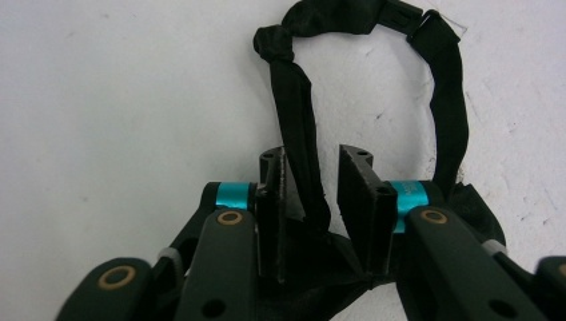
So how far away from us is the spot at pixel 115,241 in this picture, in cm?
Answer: 10.9 centimeters
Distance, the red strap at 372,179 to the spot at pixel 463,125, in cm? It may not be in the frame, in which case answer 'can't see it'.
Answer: can't see it
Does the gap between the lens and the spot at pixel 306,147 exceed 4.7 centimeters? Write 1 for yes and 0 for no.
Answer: 1
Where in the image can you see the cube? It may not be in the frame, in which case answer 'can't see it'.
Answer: can't see it
